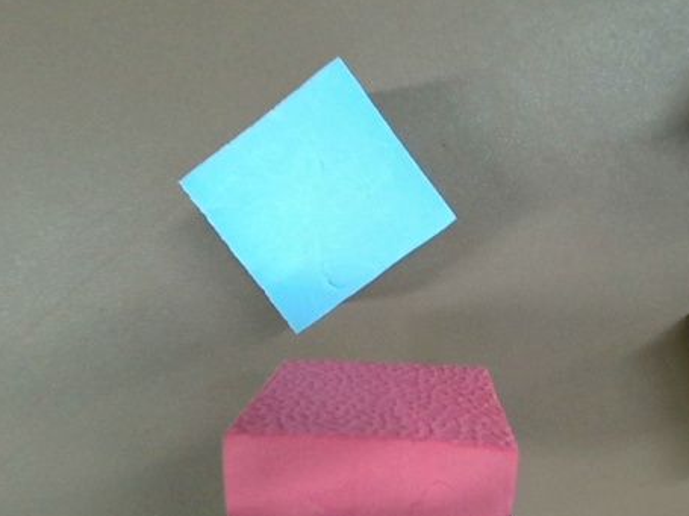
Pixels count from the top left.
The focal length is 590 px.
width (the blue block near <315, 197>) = 6 centimeters
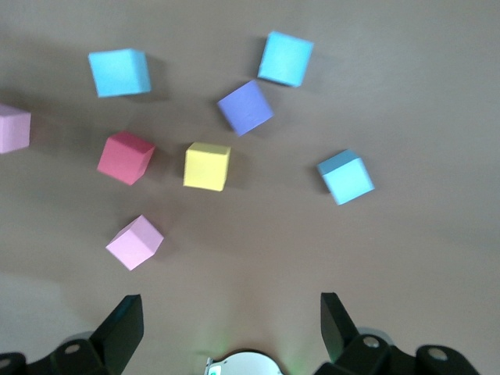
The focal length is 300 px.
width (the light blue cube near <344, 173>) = 6 centimeters
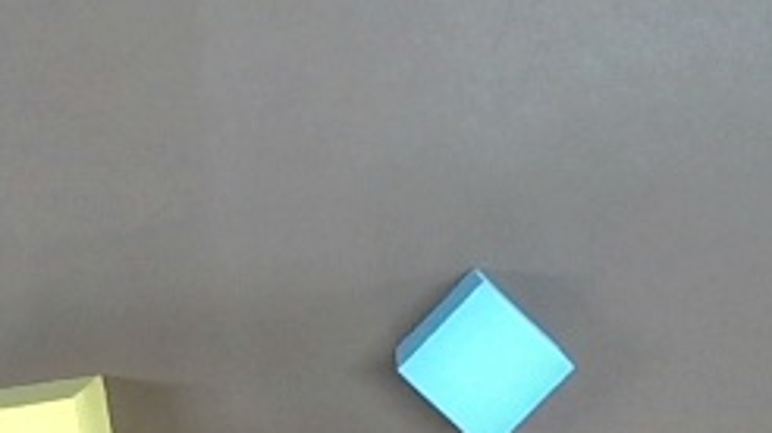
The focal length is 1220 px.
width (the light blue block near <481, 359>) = 7 centimeters
